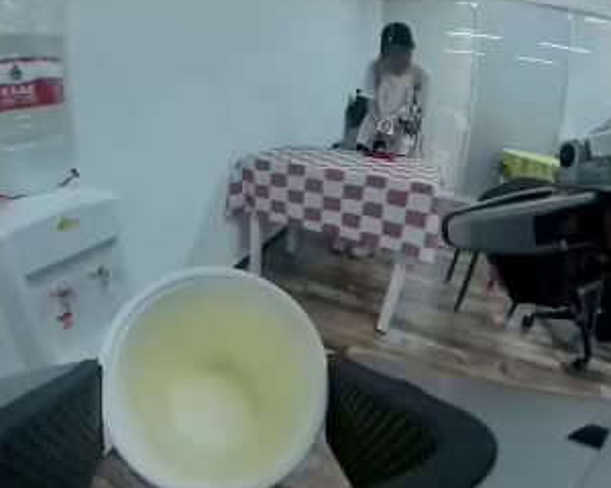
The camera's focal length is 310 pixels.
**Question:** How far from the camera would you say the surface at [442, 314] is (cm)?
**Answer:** Approximately 172.4 cm.

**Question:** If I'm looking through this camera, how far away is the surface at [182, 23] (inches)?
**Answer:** The camera is 36.9 in from the surface at [182, 23].

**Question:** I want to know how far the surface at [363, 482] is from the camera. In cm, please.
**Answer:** Maybe 7.6 cm.

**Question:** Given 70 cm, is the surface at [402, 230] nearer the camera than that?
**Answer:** Nope.

